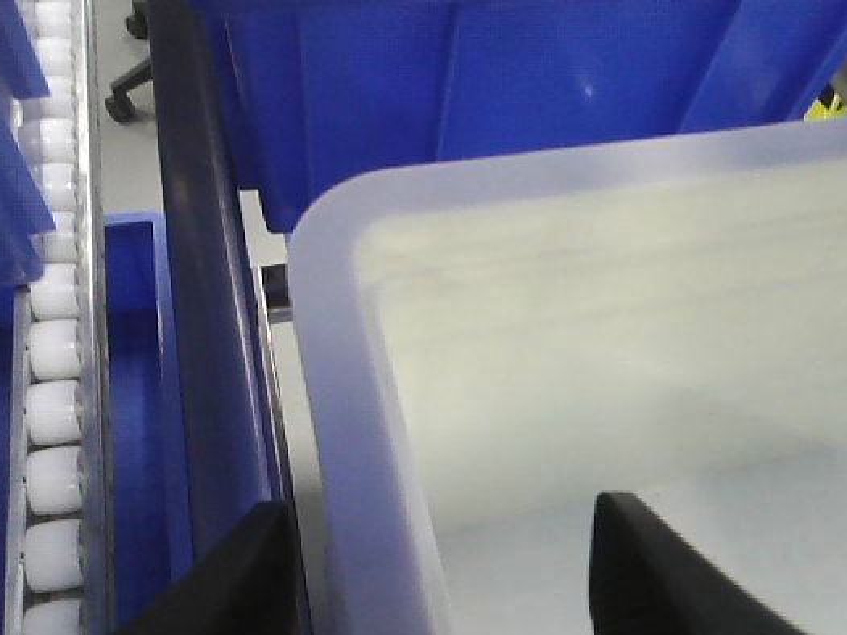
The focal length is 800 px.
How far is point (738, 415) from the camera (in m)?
0.326
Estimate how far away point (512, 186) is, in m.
0.188
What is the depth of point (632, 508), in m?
0.110
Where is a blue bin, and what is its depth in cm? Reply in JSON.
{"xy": [337, 89], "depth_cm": 36.3}
